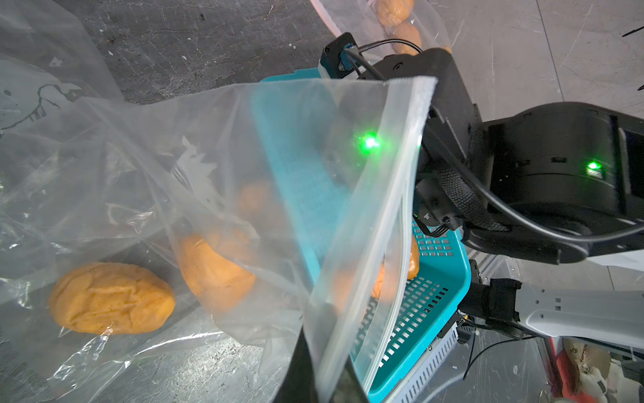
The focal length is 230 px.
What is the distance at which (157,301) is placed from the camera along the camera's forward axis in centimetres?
21.7

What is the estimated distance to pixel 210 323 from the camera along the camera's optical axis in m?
0.268

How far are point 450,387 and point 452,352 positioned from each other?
0.060 m

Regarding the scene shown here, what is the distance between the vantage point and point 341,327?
76mm

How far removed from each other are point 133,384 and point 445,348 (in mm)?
525

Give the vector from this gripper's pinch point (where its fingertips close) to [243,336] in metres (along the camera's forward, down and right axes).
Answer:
(0.187, 0.119, -0.098)

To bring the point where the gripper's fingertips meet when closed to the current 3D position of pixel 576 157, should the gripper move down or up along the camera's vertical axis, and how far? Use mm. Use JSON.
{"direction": "up", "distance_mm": 66}

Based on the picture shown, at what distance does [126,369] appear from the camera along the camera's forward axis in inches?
8.95

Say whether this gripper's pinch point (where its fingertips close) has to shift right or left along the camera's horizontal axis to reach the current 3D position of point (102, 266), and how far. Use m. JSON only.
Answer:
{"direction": "left", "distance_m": 0.207}

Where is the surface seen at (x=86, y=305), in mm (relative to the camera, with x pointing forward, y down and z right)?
(190, 90, -198)

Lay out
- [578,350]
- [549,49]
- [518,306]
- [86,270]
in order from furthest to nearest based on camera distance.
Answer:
1. [578,350]
2. [549,49]
3. [518,306]
4. [86,270]

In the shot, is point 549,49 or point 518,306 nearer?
point 518,306

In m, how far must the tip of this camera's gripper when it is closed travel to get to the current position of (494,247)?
0.128

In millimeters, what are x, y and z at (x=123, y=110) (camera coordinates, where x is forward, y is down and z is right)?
(248, -85, -218)

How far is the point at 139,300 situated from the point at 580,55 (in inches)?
33.53

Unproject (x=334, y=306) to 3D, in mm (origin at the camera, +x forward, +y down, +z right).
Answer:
(84, 40, 5)

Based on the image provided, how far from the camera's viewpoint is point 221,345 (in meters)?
0.271

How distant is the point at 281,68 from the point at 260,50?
3.8 centimetres

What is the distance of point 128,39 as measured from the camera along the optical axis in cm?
26.3

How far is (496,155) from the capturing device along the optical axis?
0.450 ft

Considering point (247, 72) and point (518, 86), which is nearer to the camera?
point (247, 72)

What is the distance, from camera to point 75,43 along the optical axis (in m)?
0.237

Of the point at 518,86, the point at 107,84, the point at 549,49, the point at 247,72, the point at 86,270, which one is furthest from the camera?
the point at 518,86

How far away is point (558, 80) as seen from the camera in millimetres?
511

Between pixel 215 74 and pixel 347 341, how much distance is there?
1.118ft

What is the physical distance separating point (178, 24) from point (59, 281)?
0.297 meters

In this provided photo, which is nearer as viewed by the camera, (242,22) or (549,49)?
(242,22)
